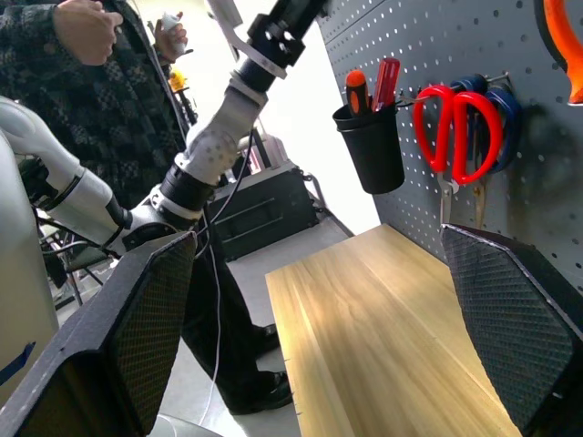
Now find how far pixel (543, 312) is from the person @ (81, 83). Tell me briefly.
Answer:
The vector from the person @ (81, 83) to pixel (543, 312) has a length of 0.986 m.
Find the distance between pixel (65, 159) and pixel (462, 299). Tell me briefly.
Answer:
In the real scene, pixel (65, 159) and pixel (462, 299) are separated by 0.391 m, point to point.
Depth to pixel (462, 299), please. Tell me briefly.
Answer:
Seen from the camera, pixel (462, 299) lies at a depth of 0.093 m.
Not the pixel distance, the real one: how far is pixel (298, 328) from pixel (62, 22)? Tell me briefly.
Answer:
distance from pixel (298, 328) to pixel (62, 22) is roughly 0.751 m
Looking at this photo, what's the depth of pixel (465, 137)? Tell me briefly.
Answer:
The distance between the lens and pixel (465, 137) is 0.328 m.
